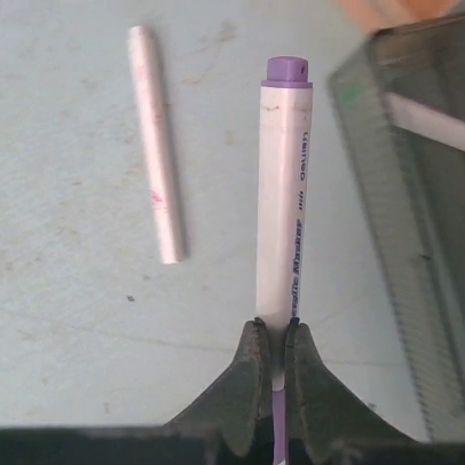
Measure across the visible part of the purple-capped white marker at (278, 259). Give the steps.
Real size ≈ 1.2 cm
Opposite edges: (256, 259), (300, 260)
Size in pixels = √((300 - 256)² + (260 - 259)²) = 44 px
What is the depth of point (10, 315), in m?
0.257
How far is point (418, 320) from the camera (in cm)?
22.1
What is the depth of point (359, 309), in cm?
30.3
